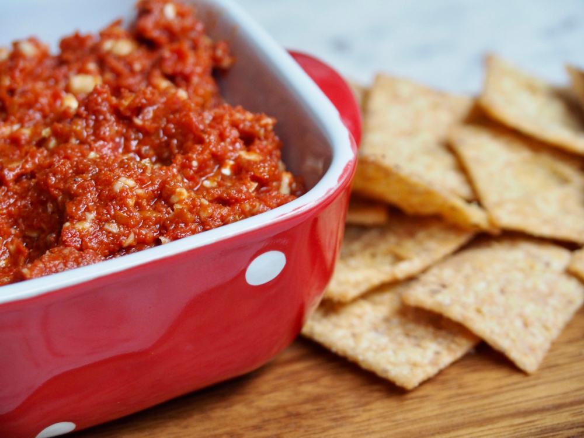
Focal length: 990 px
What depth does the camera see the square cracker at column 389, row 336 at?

Around 11.8 inches

